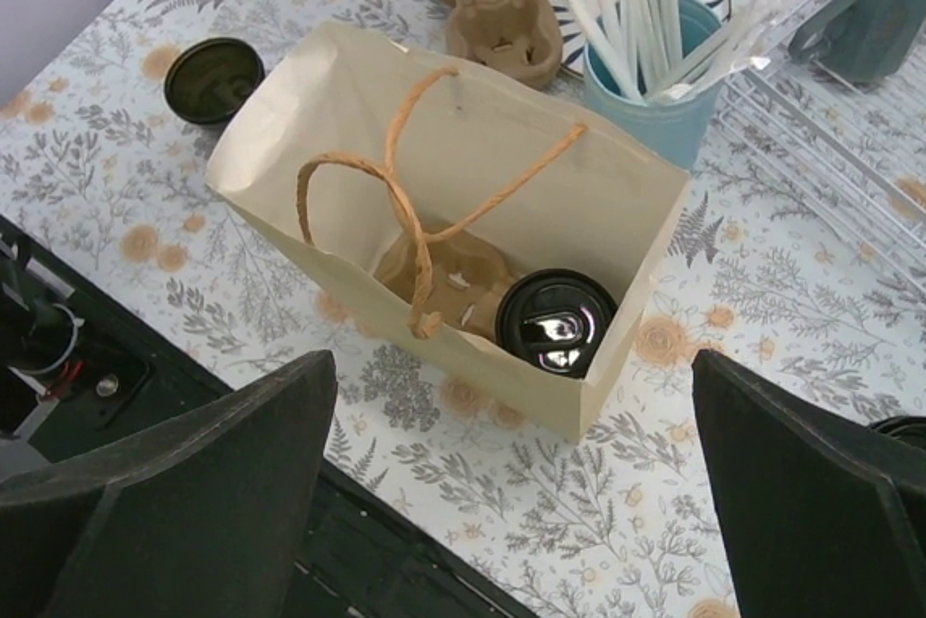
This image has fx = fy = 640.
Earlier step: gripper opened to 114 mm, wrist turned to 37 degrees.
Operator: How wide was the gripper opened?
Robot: 114 mm
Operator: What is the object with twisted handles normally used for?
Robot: It is normally used for carrying things, such as takeaway drinks or shopping.
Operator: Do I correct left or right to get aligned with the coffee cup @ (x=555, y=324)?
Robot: Right.
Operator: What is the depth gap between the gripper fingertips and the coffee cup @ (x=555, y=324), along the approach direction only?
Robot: 6.9 inches.
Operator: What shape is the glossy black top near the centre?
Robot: Round, like a disc
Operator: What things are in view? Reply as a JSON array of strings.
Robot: ["paper bag", "cup with black lid", "dark open cup", "cardboard cup carriers", "blue container", "wrapped straws", "white wire rack", "floral tablecloth"]
